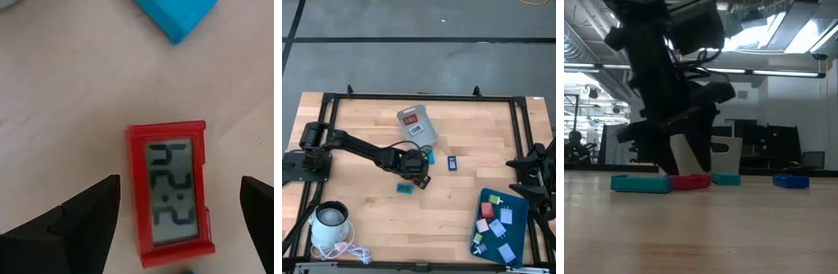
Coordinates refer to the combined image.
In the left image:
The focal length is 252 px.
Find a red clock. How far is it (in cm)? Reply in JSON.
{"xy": [171, 192], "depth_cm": 11.5}
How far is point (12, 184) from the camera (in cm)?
11.0
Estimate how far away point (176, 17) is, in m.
0.109
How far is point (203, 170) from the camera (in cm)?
13.1
